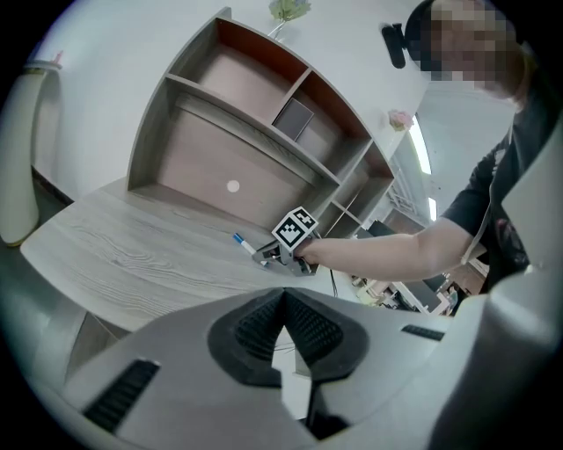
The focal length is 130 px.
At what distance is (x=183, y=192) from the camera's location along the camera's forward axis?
0.416 meters

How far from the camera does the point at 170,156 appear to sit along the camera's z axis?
1.118 ft

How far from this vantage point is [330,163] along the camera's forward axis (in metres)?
0.513

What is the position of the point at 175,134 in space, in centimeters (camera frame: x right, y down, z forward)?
(-34.4, -29.9, 31.2)

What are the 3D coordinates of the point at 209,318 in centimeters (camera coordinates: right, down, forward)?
(-3.8, 4.9, 5.7)

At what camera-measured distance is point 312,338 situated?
70 mm

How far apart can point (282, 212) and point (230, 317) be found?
1.735 feet

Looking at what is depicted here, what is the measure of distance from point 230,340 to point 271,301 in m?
0.046

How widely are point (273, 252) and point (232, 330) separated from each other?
29.2 cm

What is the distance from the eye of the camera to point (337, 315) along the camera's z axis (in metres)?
0.064

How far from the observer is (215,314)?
2.41 inches

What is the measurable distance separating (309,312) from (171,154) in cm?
55.4

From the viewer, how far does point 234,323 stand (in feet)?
0.182

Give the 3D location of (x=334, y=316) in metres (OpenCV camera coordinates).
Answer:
(0.029, 0.050, 0.062)

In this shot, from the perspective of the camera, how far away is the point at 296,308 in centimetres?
8.9

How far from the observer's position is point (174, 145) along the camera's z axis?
0.328 metres
